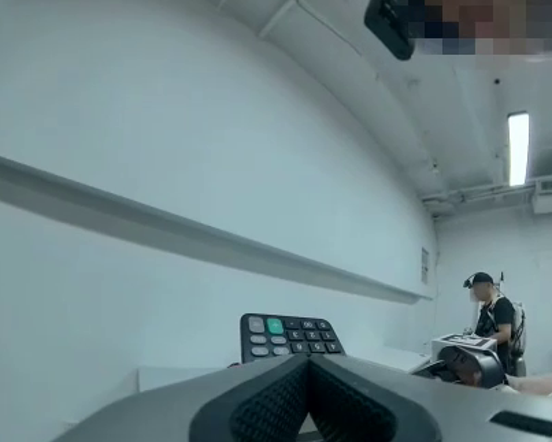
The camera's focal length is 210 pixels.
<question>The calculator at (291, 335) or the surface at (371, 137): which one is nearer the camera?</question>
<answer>the calculator at (291, 335)</answer>
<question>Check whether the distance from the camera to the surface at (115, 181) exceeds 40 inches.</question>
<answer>nope</answer>
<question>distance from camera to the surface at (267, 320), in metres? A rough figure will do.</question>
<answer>0.19 metres</answer>
